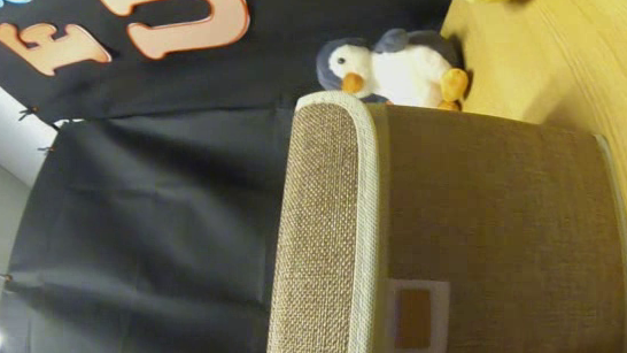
[request] In terms of distance from the camera, does the point at (106, 279) exceed the point at (140, 168)? Answer yes or no.
[reply] No.
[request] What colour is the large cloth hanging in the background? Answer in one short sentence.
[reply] The cloth is black.
[request] Work out how far the point at (106, 279) is from the toy penguin at (400, 70). Reply in plain English.
[reply] I'd say 92.3 cm.
[request] camera to the toy penguin at (400, 70) distance pls
Reply in plain English.
[reply] Its depth is about 49.0 cm.
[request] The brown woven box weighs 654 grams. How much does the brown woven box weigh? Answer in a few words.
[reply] 654 grams
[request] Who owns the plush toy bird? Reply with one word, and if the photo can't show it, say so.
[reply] Unknown
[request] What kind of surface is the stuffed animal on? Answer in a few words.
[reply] A light wooden surface.
